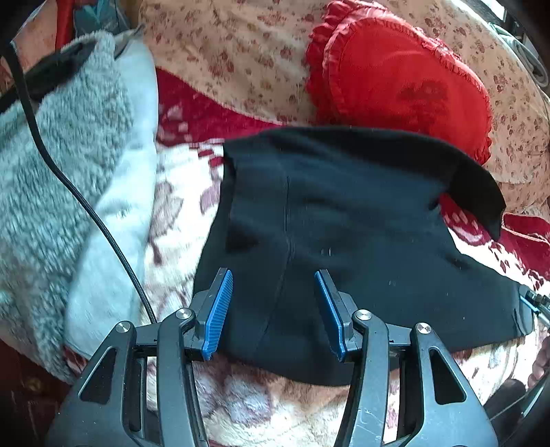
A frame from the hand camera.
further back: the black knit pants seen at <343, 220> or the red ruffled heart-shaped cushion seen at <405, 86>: red ruffled heart-shaped cushion
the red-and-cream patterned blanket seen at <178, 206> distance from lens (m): 0.202
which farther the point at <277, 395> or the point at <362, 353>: point at <277, 395>
